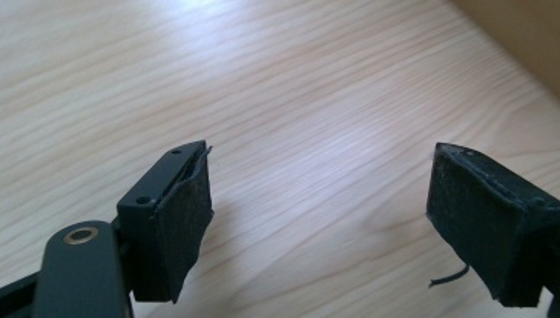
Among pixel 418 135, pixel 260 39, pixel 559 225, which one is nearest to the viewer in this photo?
pixel 559 225

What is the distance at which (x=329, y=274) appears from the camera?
0.108 meters

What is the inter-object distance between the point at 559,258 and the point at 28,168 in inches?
6.34

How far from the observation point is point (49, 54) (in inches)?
5.95

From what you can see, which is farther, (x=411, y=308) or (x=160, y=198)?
(x=411, y=308)

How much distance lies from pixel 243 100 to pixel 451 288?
4.03 inches

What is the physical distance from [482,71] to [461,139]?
0.128 feet

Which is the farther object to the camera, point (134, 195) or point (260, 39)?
point (260, 39)

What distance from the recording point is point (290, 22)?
160 mm

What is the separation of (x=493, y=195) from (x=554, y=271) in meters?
0.017

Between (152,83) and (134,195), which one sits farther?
(152,83)

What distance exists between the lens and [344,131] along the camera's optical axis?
13.3 cm

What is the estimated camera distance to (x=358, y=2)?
0.166 meters

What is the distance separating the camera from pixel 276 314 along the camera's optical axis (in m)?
0.103

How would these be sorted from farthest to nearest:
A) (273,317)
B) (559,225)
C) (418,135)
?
(418,135) → (273,317) → (559,225)

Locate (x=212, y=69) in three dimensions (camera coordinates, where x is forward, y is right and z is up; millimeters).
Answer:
(147, -30, 39)

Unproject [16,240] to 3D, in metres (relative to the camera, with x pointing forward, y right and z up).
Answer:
(0.114, -0.089, -0.028)

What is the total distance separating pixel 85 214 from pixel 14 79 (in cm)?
7.6

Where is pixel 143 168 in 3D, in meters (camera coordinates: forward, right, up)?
(0.126, -0.051, -0.003)

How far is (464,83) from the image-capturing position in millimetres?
143

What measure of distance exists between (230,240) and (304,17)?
4.38 inches

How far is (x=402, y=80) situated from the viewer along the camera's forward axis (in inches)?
5.66

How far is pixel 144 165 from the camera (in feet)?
0.415
